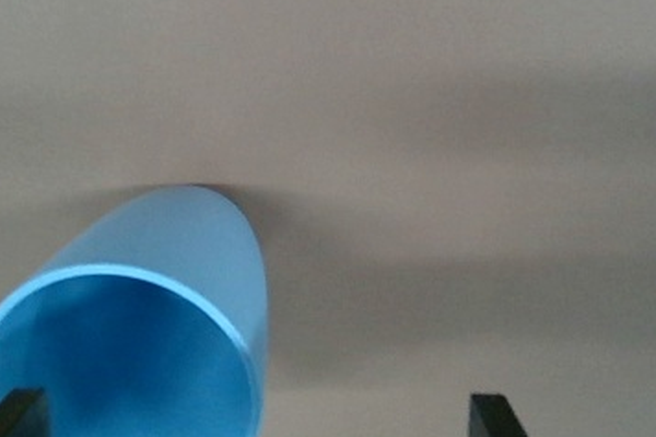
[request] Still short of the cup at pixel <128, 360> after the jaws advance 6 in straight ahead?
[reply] no
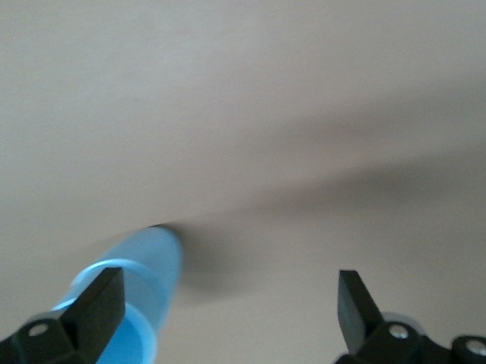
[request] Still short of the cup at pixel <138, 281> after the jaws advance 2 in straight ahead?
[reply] yes
